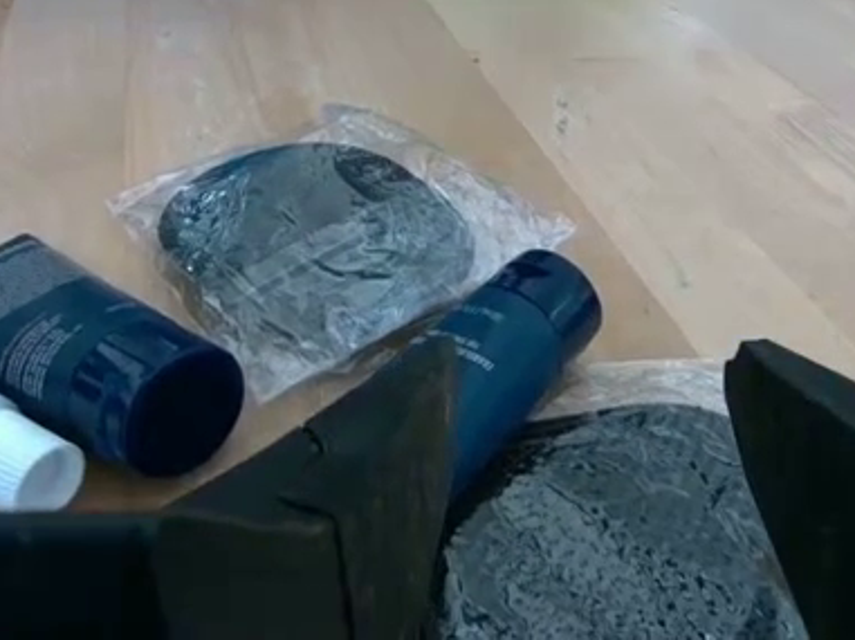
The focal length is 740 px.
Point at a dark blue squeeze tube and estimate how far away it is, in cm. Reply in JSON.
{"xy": [108, 373], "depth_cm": 14.1}
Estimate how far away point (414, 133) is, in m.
0.266
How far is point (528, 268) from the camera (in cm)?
18.2
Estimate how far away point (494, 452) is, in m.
0.158
